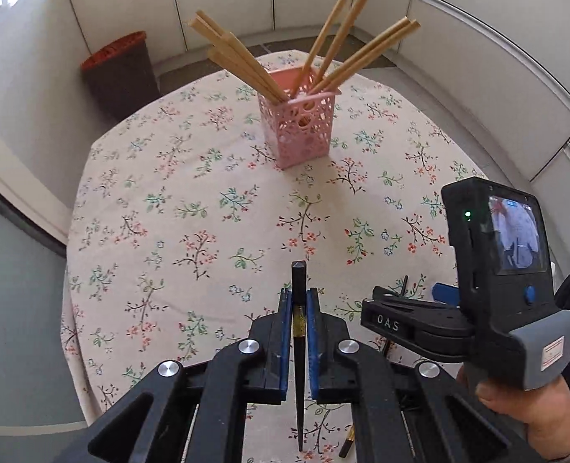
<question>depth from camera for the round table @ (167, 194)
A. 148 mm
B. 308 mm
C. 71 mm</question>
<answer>B. 308 mm</answer>
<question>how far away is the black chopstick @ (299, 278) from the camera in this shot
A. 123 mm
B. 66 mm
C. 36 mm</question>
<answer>A. 123 mm</answer>
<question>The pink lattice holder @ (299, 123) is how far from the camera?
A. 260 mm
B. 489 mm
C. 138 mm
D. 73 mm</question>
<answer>A. 260 mm</answer>
